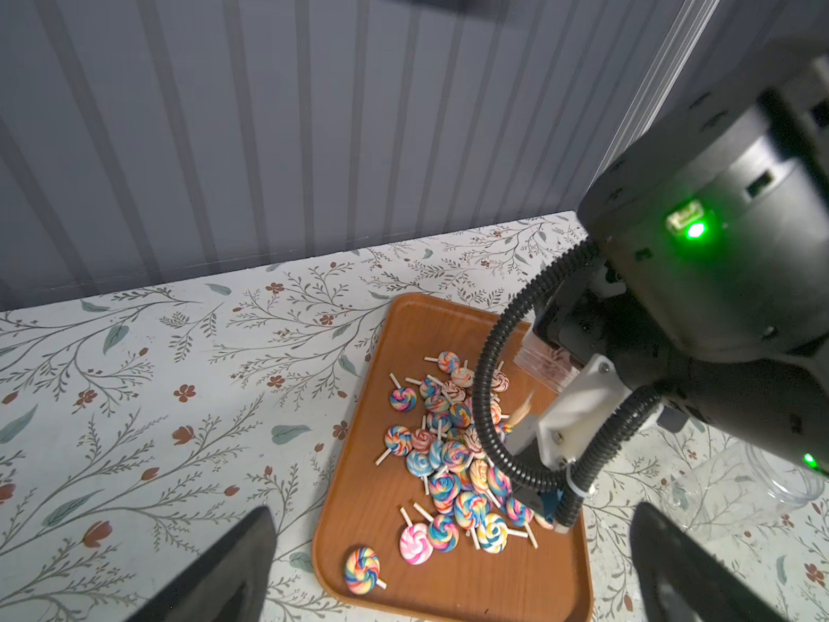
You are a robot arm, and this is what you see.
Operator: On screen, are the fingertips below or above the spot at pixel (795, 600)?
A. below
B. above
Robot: B
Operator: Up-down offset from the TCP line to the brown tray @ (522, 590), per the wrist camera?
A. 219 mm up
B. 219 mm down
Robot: B
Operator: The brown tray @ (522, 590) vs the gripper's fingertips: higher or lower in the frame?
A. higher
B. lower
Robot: B
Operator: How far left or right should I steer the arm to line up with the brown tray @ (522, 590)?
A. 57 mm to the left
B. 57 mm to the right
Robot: B
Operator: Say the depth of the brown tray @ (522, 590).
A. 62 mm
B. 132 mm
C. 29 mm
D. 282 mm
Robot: D
